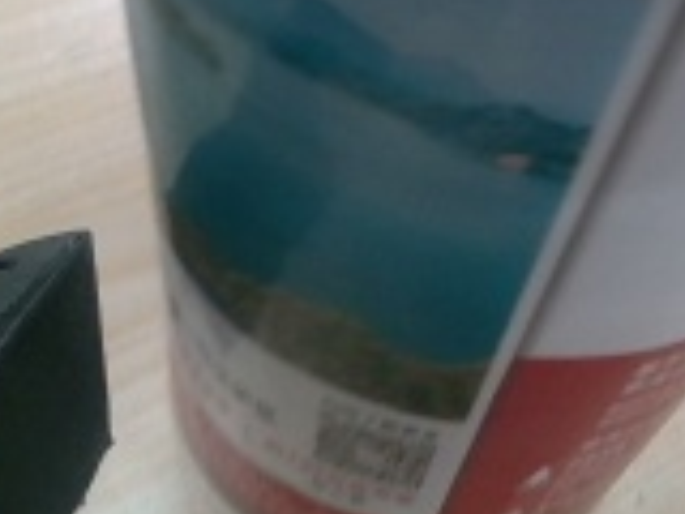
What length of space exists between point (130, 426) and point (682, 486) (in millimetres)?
94

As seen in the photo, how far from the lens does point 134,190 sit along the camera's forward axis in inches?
7.32

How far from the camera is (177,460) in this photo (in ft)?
0.511

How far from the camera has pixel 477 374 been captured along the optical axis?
81 millimetres

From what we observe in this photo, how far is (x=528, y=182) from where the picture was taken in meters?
0.063

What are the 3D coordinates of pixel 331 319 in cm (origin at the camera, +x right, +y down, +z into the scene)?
(-0.1, 0.5, 7.9)

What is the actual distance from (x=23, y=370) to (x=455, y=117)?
0.147 ft

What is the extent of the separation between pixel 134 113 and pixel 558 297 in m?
0.143

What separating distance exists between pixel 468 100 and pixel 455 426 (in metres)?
0.038

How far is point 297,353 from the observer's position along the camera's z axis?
8.4 cm

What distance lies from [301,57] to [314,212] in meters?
0.014

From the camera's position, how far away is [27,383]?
81 mm

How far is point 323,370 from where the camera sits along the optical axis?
0.277ft

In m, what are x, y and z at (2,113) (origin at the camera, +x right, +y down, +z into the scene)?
(-0.071, -0.030, 0.195)

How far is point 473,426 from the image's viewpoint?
0.087 meters

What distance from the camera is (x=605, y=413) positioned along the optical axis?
0.089 meters

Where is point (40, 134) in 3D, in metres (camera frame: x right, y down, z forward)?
(-0.062, -0.025, 0.192)
